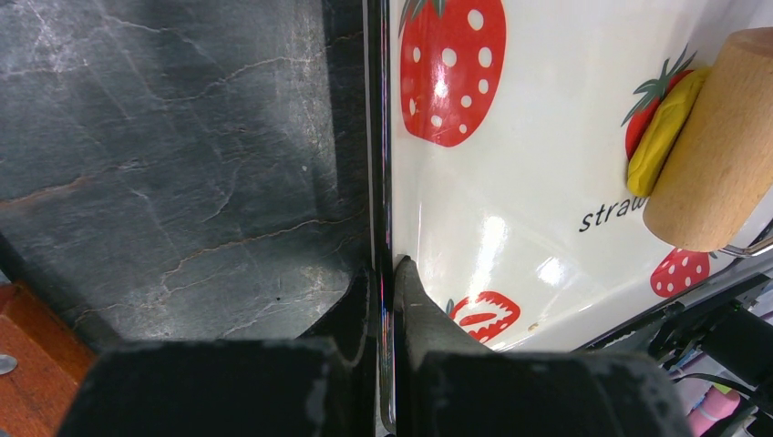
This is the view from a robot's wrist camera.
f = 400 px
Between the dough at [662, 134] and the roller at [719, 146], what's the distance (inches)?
Roughly 0.9 in in a straight line.
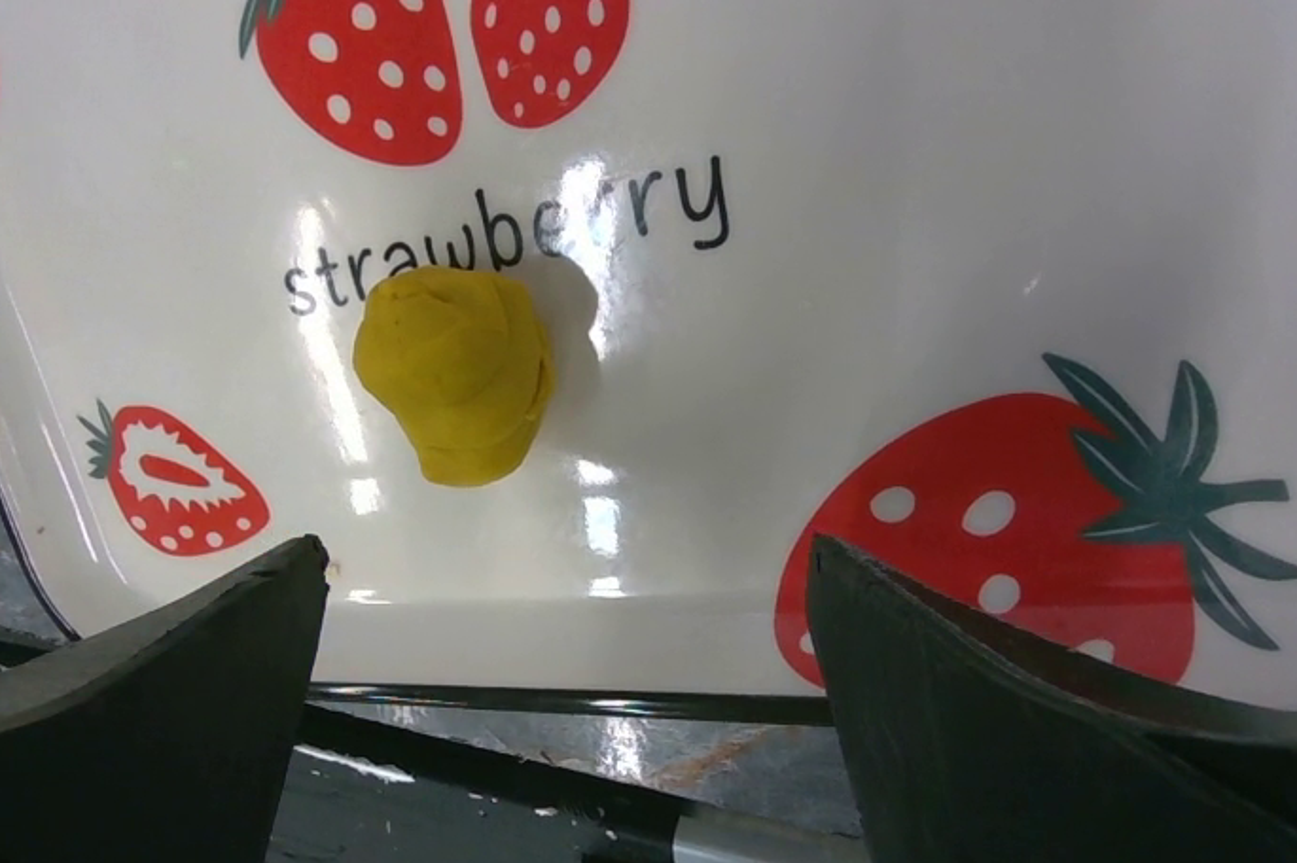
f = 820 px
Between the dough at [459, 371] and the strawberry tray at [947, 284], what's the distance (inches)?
Roughly 3.4 in in a straight line.
